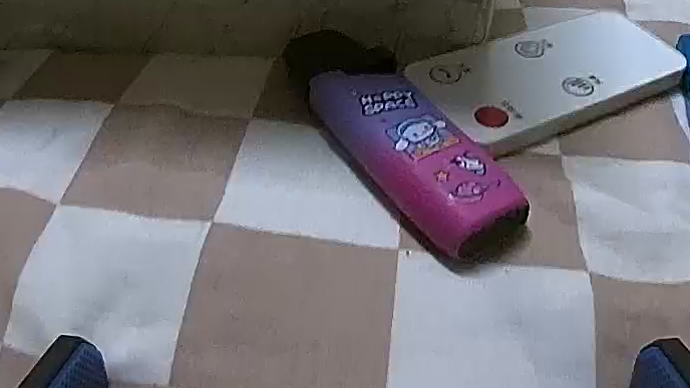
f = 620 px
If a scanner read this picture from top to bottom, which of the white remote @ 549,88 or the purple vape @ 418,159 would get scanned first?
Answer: the white remote
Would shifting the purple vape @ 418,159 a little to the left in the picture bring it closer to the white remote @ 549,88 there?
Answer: no
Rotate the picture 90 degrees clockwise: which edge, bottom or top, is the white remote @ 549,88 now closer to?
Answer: bottom
